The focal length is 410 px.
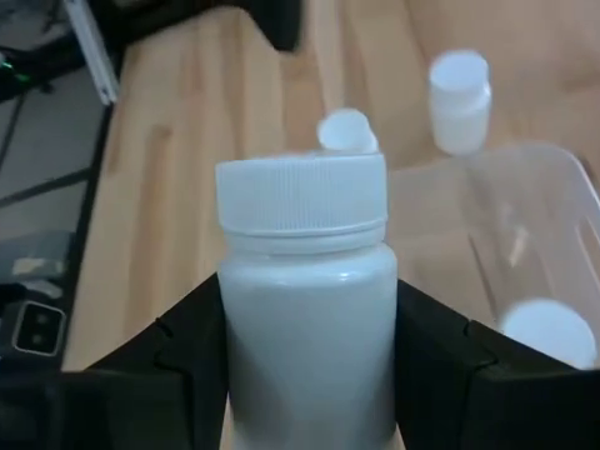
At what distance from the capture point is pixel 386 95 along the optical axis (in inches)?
14.91

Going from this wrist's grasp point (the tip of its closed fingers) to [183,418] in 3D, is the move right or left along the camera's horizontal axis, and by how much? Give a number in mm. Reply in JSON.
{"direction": "left", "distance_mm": 20}

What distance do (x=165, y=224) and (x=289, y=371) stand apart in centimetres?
34.9

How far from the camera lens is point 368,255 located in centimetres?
7.2

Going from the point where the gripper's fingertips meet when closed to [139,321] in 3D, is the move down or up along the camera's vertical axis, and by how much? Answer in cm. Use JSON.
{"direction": "down", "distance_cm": 6.9}

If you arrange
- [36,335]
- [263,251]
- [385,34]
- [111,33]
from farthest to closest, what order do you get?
1. [111,33]
2. [385,34]
3. [36,335]
4. [263,251]

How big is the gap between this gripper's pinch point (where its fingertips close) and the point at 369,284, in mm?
41

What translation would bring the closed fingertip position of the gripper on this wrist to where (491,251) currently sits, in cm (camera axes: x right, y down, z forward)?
(12.8, 0.0, 17.7)

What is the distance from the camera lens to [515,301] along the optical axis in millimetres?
268

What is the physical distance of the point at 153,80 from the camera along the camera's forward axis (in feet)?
1.69

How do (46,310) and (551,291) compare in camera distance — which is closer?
(551,291)

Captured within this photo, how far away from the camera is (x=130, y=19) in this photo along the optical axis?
564 mm

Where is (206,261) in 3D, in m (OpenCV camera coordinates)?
(-0.083, 0.033, 0.360)

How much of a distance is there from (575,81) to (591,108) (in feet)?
0.09

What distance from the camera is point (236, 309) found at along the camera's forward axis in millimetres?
75

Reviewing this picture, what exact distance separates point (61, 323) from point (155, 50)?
14.81 inches

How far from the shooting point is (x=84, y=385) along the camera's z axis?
3.3 cm

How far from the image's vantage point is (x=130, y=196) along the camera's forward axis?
0.43 metres

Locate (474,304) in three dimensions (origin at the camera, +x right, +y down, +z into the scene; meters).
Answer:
(0.114, 0.052, 0.276)

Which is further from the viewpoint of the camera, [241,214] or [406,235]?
[406,235]

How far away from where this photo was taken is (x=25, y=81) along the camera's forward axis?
0.62 metres

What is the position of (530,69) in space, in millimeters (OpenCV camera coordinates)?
(187, -126, 341)

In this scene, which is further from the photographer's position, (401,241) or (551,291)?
(401,241)

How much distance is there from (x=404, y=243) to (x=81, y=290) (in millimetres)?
311

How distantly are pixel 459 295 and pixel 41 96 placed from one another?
2.71m

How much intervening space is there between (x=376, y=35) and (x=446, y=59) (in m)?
0.16

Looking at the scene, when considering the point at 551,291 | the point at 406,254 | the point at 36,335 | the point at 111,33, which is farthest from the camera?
the point at 111,33
